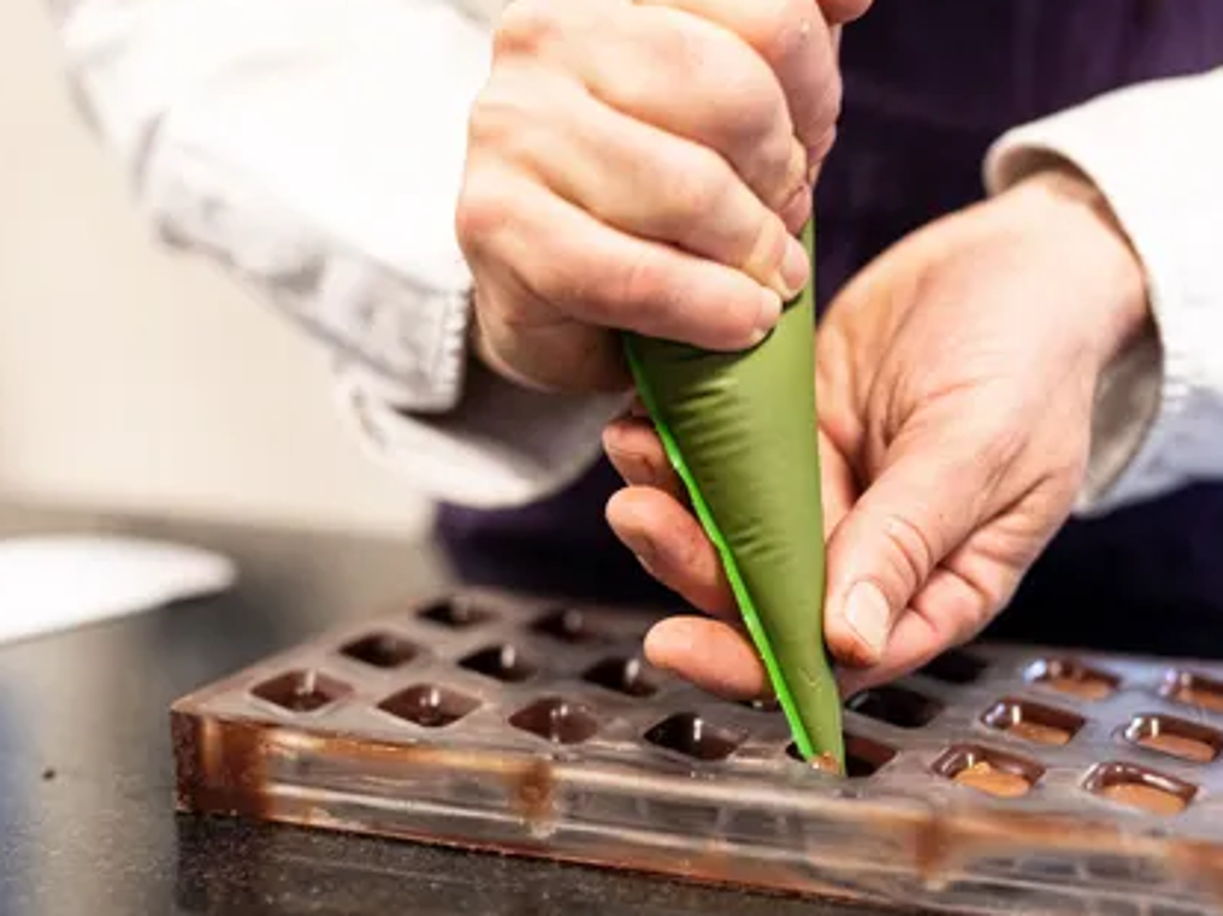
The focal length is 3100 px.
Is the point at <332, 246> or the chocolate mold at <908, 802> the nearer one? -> The nearer one is the chocolate mold at <908, 802>.
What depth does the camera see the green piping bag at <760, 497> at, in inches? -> I'd estimate 26.6 inches.
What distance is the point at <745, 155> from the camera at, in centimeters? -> That's 65.2 centimeters.
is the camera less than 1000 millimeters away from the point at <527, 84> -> yep
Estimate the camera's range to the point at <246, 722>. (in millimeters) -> That's 692 millimeters.
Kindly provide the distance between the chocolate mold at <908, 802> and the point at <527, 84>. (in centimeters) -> Around 17.2 centimeters, point to point.
